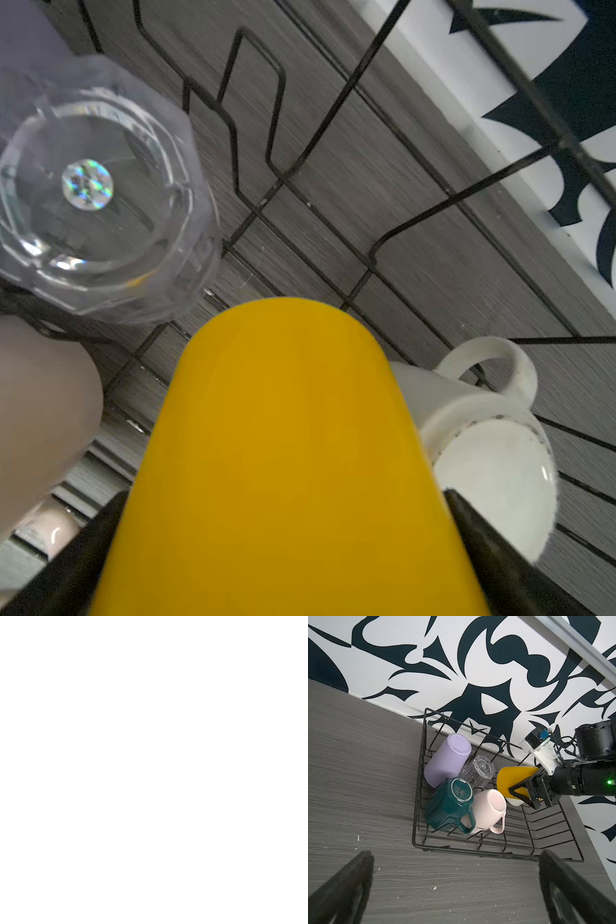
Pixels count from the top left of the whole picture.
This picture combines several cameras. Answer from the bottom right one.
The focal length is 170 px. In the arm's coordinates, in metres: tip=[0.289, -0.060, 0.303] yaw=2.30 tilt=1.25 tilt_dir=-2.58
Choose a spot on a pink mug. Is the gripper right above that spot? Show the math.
Pink mug: at (486, 810)
Where the gripper would land: (373, 909)
Offset right in the picture ≈ 0.169 m
Offset up in the picture ≈ 0.151 m
Picture right, in the arm's axes = (cos(yaw), sin(yaw)) = (cos(2.30), sin(2.30)) = (-0.666, 0.746)
Picture up, in the arm's axes = (-sin(yaw), cos(yaw)) = (-0.746, -0.666)
Move = offset right × picture right + offset up × picture up = 0.169 × (-0.666, 0.746) + 0.151 × (-0.746, -0.666) = (-0.225, 0.026) m
Goal = tip + move = (0.289, -0.060) + (-0.225, 0.026) = (0.064, -0.034) m
Distance to move = √((-0.225)² + 0.026²) = 0.226 m
Lined up (within 0.02 m)? 0.226 ≥ 0.02, so no
